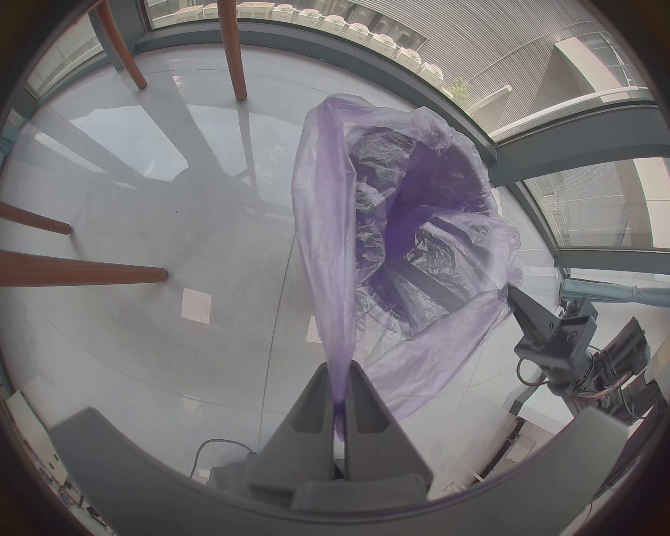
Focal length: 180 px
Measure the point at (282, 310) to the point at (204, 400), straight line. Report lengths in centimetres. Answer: Roughly 29.6 centimeters
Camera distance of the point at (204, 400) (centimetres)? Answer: Roughly 29.7 centimeters
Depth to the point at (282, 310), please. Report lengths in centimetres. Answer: Roughly 34.6 centimeters
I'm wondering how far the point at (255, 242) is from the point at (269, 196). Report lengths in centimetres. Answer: Roughly 9.5 centimeters
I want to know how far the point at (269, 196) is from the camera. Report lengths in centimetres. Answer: Roughly 32.6 centimeters
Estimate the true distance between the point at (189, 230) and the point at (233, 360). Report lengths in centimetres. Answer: Roughly 27.3 centimeters
